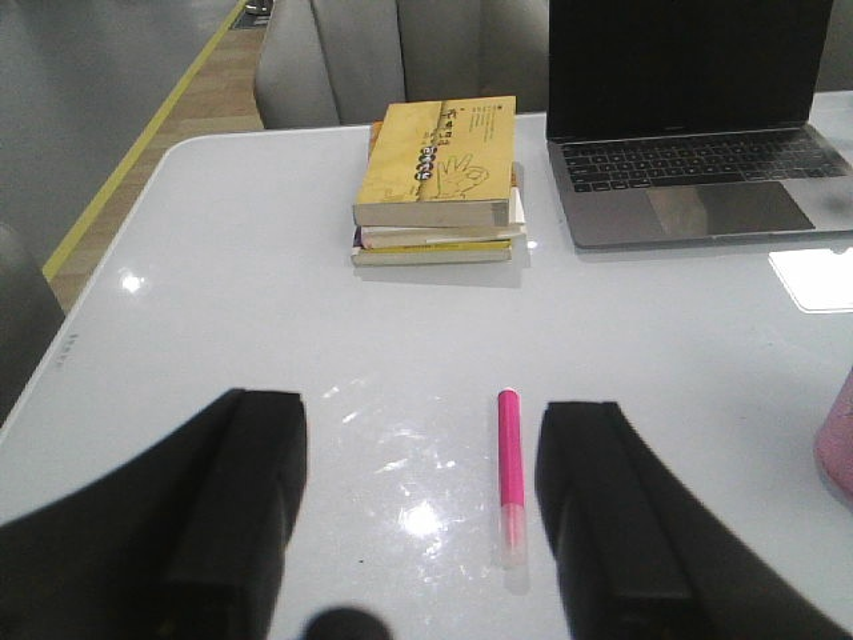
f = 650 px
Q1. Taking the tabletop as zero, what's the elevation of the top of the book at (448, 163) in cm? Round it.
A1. Its top is 7 centimeters up.

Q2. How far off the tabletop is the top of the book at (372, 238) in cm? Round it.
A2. It reaches 4 centimeters.

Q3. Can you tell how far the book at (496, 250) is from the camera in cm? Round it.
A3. It's roughly 61 centimeters from the lens.

